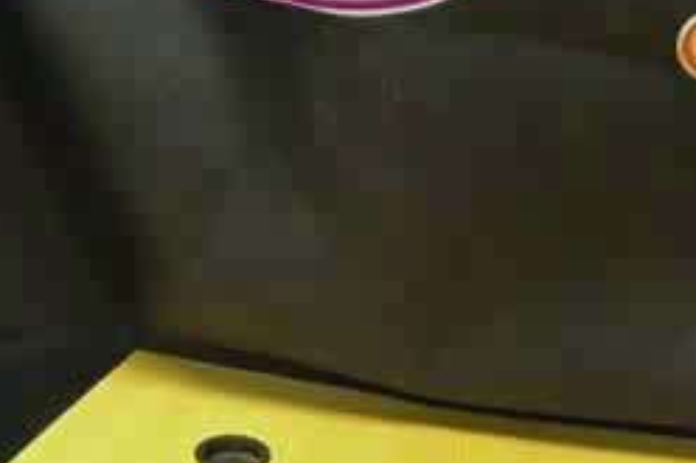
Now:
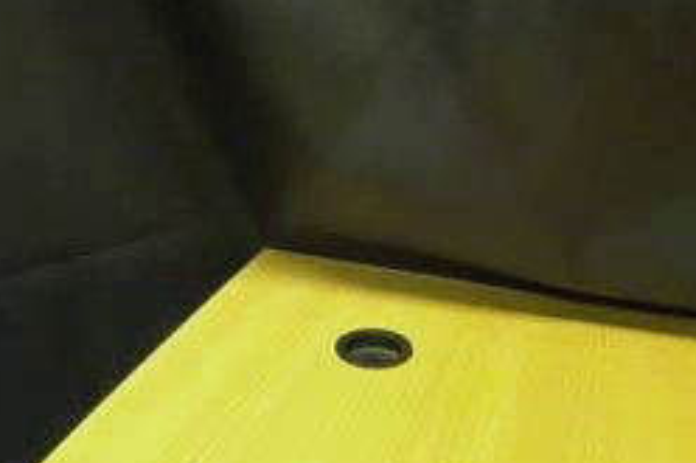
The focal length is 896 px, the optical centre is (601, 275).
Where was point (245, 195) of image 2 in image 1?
[111, 298]
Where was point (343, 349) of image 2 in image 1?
[203, 454]
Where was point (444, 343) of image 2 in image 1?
[302, 449]
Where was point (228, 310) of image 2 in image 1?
[93, 413]
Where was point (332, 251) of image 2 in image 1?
[198, 354]
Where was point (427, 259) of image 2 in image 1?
[288, 364]
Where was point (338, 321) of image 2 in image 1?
[199, 426]
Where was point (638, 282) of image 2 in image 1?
[493, 386]
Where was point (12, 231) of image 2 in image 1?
out of view
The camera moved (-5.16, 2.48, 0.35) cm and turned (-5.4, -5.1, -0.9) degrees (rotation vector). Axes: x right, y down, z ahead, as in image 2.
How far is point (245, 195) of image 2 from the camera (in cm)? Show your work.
In image 1: (111, 298)
Lens distortion: too large to triangulate
Estimated depth ≈ 68.1 cm
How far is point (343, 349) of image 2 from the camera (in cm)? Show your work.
In image 1: (203, 454)
Lens distortion: too large to triangulate
Estimated depth ≈ 59.9 cm
